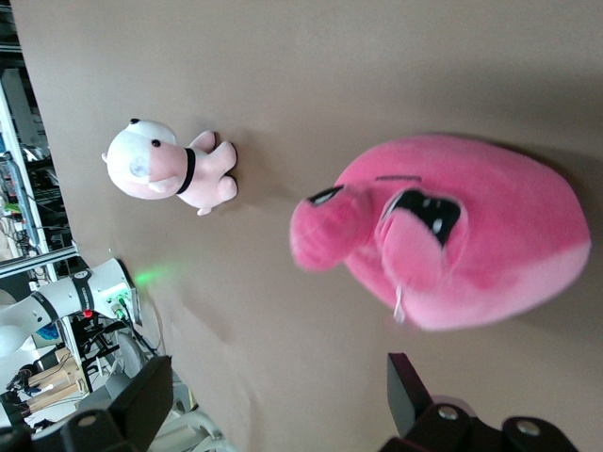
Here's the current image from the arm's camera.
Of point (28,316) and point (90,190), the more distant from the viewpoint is point (90,190).
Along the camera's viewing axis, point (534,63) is 27 centimeters out.
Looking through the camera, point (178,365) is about 110 centimeters away.
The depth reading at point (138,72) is 74 centimeters.
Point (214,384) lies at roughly 93 centimeters from the camera.
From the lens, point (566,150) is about 27 centimeters away.
